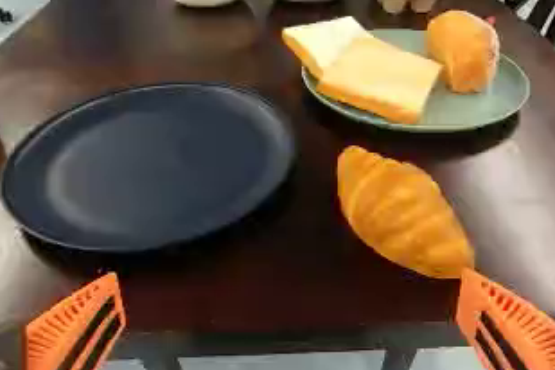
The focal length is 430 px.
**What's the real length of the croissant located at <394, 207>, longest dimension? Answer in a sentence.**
My estimate is 10.8 centimetres.

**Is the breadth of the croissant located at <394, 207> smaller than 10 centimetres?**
yep

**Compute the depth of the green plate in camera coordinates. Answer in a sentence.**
I'd estimate 46.1 centimetres.

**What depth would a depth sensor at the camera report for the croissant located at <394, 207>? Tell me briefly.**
Estimated at 29.6 centimetres.

